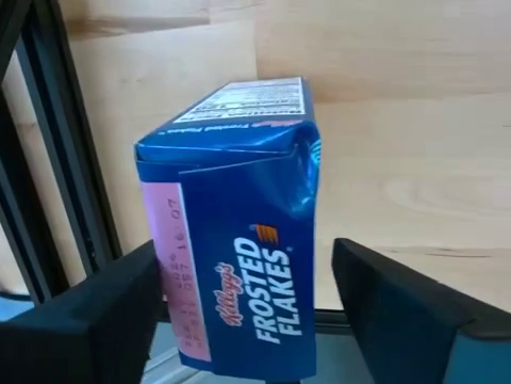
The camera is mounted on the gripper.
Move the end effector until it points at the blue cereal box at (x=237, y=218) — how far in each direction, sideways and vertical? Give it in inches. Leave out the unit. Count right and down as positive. [-0.3, -0.9]
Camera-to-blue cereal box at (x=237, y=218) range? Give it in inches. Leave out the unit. 3.1
